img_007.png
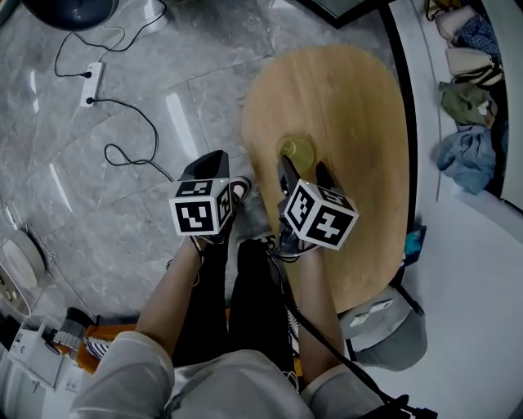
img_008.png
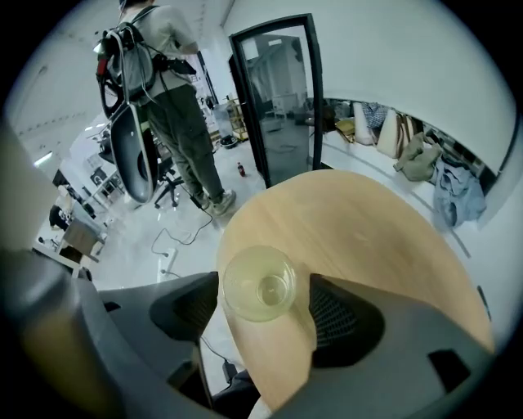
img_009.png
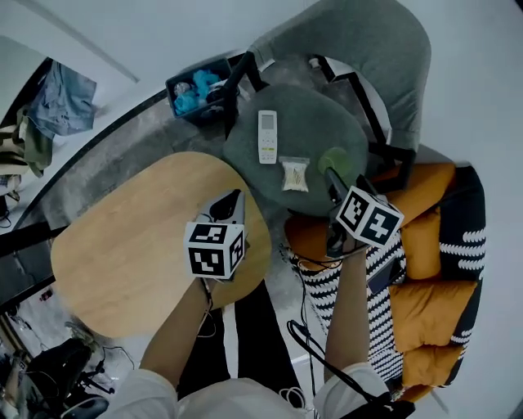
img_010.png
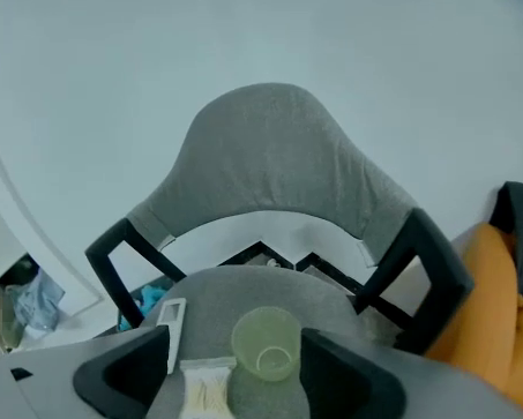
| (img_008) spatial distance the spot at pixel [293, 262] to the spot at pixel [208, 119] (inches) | 143 |
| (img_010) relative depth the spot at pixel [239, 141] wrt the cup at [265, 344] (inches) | 6 |
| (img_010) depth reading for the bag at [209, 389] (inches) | 6 |
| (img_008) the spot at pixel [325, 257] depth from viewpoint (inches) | 8 |
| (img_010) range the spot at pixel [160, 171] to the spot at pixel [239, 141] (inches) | 15 |
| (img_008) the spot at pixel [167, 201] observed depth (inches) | 52 |
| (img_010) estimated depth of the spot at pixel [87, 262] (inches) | 18 |
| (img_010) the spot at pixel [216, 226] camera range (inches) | 32 |
